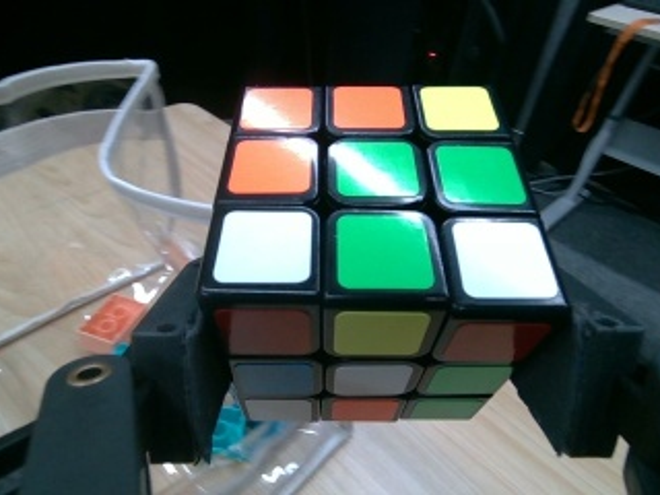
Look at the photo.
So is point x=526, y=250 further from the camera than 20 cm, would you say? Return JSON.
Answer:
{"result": false}
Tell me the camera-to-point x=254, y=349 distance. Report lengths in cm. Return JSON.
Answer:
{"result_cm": 7.9}
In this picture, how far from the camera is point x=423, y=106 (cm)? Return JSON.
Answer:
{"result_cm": 9.4}
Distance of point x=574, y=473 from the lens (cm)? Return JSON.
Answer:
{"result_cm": 32.7}
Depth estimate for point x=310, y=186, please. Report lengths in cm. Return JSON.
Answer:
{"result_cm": 8.1}
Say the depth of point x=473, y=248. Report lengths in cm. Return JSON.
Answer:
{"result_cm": 7.5}
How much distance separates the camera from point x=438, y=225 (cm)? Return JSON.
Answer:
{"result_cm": 8.0}
